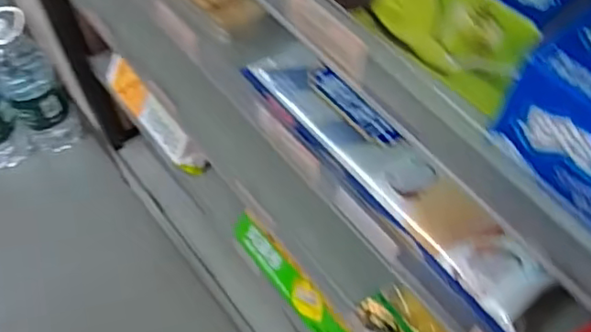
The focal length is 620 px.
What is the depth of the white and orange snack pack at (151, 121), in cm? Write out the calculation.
Edges: (108, 65), (199, 174)
Real size ≈ 19.7 cm
Size in pixels = sqrt((199 - 108)^2 + (174 - 65)^2) = 142 px
Depth = focal length * real size / size in pixels = 620 * 19.7 / 142 = 86.0 cm
